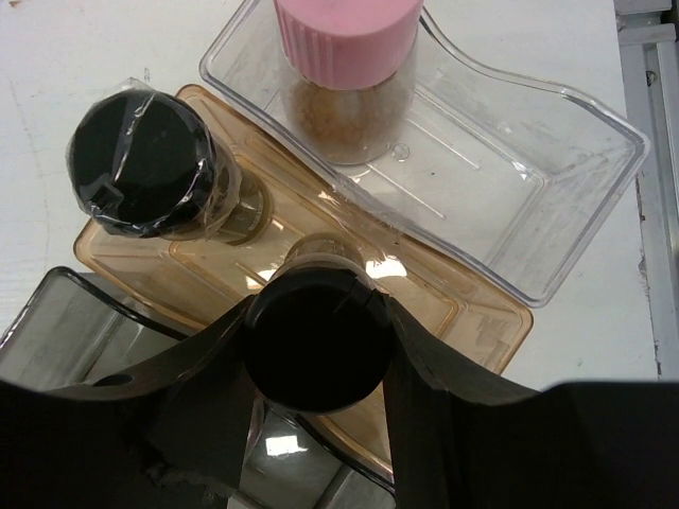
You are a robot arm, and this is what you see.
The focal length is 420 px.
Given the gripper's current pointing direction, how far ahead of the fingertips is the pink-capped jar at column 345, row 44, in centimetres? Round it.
4 centimetres
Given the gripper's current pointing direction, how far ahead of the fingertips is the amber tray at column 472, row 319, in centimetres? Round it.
2 centimetres
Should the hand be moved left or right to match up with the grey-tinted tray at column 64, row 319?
left
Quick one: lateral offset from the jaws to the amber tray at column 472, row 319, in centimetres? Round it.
right by 7 centimetres
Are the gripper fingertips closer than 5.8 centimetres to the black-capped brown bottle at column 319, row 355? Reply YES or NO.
YES
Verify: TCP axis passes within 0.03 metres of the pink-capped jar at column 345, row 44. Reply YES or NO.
NO
